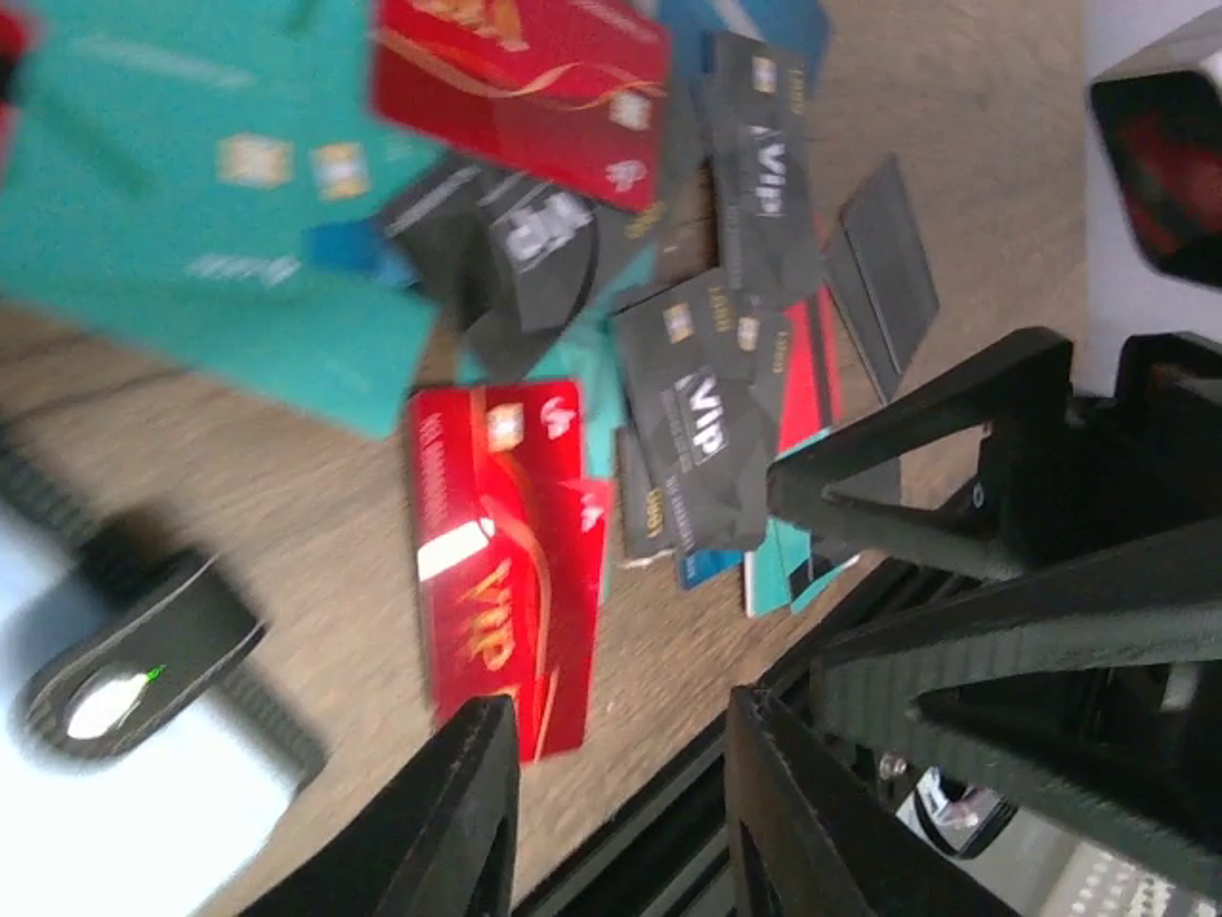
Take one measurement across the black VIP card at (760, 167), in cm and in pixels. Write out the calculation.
Physical size ≈ 9.2 cm
Edges: (751, 40), (772, 310)
Size in pixels = sqrt((772 - 751)^2 + (310 - 40)^2) = 271 px
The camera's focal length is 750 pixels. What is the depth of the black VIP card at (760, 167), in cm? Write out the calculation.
Distance = focal length * physical size / size in pixels = 750 * 9.2 / 271 = 25.5 cm
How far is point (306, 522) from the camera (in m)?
0.171
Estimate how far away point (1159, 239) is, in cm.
14.1
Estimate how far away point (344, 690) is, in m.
0.182
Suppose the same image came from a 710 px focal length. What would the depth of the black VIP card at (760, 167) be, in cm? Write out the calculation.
Distance = focal length * physical size / size in pixels = 710 * 9.2 / 271 = 24.1 cm
